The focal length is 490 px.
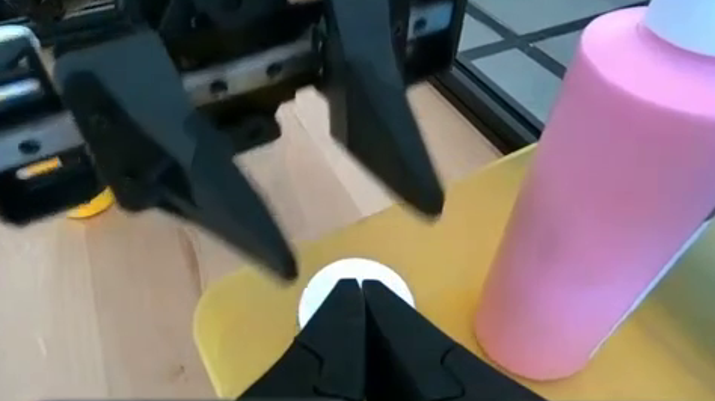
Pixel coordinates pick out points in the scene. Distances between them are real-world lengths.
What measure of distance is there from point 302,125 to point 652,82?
0.754ft

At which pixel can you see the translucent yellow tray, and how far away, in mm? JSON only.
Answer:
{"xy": [233, 333], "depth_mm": 153}

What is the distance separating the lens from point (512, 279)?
0.179 m

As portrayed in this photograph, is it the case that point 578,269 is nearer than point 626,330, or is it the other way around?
point 578,269

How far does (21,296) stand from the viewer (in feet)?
0.737

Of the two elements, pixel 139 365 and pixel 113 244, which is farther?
pixel 113 244

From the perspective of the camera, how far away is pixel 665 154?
117mm

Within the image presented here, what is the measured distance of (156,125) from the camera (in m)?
0.126

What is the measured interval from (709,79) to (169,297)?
215 millimetres

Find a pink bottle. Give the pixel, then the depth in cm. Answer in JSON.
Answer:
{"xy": [622, 177], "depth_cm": 12.6}

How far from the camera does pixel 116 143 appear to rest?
141 millimetres

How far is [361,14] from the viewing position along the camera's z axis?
15.4 centimetres

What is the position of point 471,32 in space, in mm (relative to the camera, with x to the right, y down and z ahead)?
(472, -705, 2123)

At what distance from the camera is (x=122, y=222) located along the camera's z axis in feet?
0.849

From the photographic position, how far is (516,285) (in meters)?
0.177

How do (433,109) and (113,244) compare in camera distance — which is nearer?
(113,244)

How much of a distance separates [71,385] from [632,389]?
0.234 m

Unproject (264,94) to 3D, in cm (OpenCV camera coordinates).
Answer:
(-3.5, -4.0, 18.4)

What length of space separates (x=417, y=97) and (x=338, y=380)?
297 millimetres
